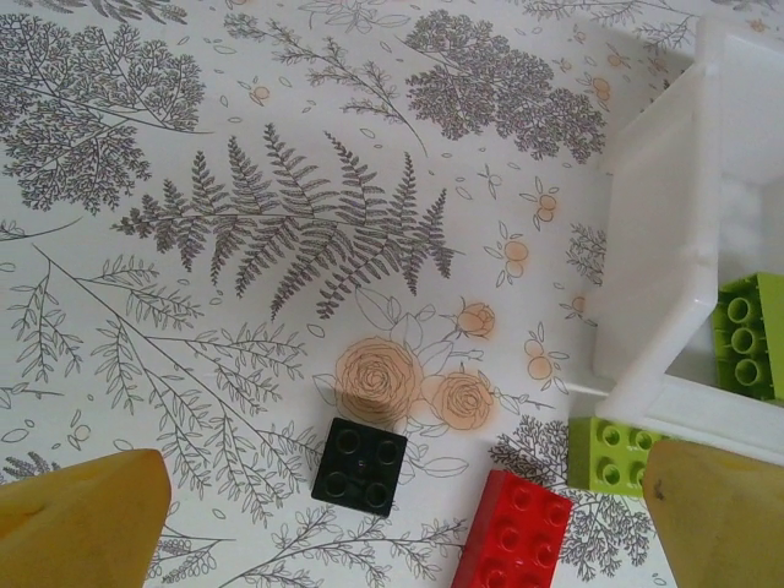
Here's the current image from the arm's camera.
1. What distance is the black brick @ <360, 466> from the robot's fingertips? Tell me briefly.
9.9 centimeters from the fingertips.
2. distance left right from fingers to the tray @ <662, 221>? Tell me briefly.
11.3 centimeters to the right, roughly.
3. To line the tool tip up with the tray @ <662, 221>, do you move up or down in the image? Answer in a sentence.
Shift up, then it points at the tray @ <662, 221>.
4. how far till the fingertips are even with the tray @ <662, 221>
Tell me briefly.
Close to 13.0 centimeters.
